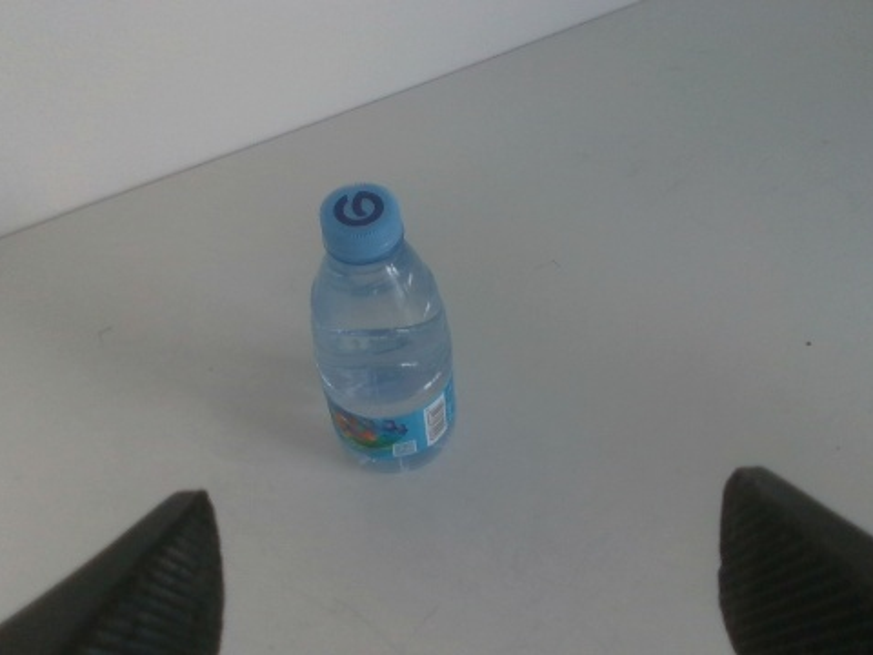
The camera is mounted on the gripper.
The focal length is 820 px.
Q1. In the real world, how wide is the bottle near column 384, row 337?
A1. 6 centimetres

